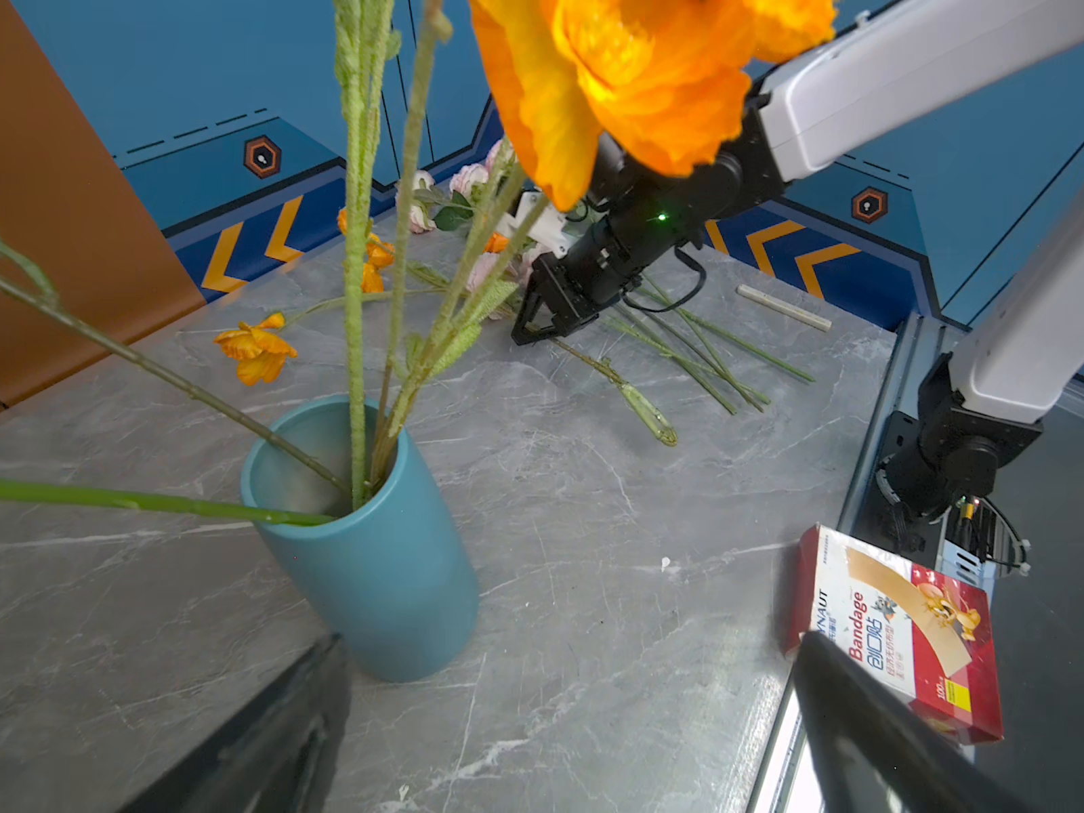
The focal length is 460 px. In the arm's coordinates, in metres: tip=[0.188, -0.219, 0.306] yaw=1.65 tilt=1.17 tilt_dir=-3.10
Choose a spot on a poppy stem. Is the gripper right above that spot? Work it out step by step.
Poppy stem: at (105, 340)
Where the gripper would land: (534, 769)
Error right in the picture ≈ -0.172 m
Error up in the picture ≈ 0.107 m
Picture right, in the arm's axes = (cos(yaw), sin(yaw)) = (cos(1.65), sin(1.65)) = (-0.079, 0.997)
Picture up, in the arm's axes = (-sin(yaw), cos(yaw)) = (-0.997, -0.079)
Move = error right × picture right + error up × picture up = -0.172 × (-0.079, 0.997) + 0.107 × (-0.997, -0.079) = (-0.093, -0.180) m
Target = tip + move = (0.188, -0.219) + (-0.093, -0.180) = (0.095, -0.399) m
Distance to move = √((-0.093)² + (-0.180)²) = 0.203 m
Lined up (within 0.02 m)? 0.203 ≥ 0.02, so no
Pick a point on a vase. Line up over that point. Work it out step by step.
Vase: at (381, 568)
Where the gripper would land: (534, 769)
Error right in the picture ≈ -0.079 m
Error up in the picture ≈ 0.061 m
Picture right, in the arm's axes = (cos(yaw), sin(yaw)) = (cos(1.65), sin(1.65)) = (-0.079, 0.997)
Picture up, in the arm's axes = (-sin(yaw), cos(yaw)) = (-0.997, -0.079)
Move = error right × picture right + error up × picture up = -0.079 × (-0.079, 0.997) + 0.061 × (-0.997, -0.079) = (-0.055, -0.084) m
Target = tip + move = (0.188, -0.219) + (-0.055, -0.084) = (0.133, -0.303) m
Distance to move = √((-0.055)² + (-0.084)²) = 0.100 m
Already lined up (within 0.02 m)? 0.100 ≥ 0.02, so no
